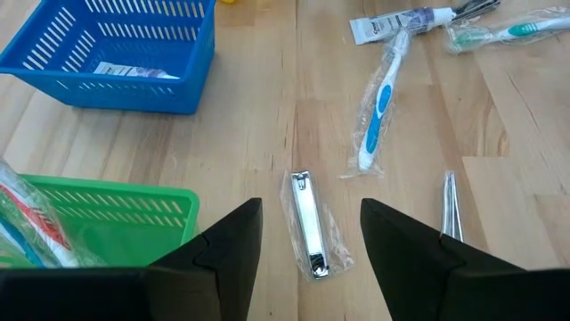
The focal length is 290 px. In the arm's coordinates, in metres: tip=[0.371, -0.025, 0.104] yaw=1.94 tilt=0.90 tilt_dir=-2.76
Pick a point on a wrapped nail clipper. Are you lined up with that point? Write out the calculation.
Wrapped nail clipper: at (308, 234)
Where the gripper would land if it went straight down: (305, 271)
Offset right in the picture ≈ 0.003 m
Offset up in the picture ≈ 0.024 m
Picture right, in the arm's axes = (cos(yaw), sin(yaw)) = (cos(1.94), sin(1.94)) = (-0.361, 0.933)
Picture up, in the arm's axes = (-sin(yaw), cos(yaw)) = (-0.933, -0.361)
Move = offset right · picture right + offset up · picture up = 0.003 · (-0.361, 0.933) + 0.024 · (-0.933, -0.361) = (-0.023, -0.006) m
Goal = tip + move = (0.371, -0.025) + (-0.023, -0.006) = (0.348, -0.031) m
Distance to move = √((-0.023)² + (-0.006)²) = 0.024 m
Lined up (within 0.02 m)? 0.024 ≥ 0.02, so no
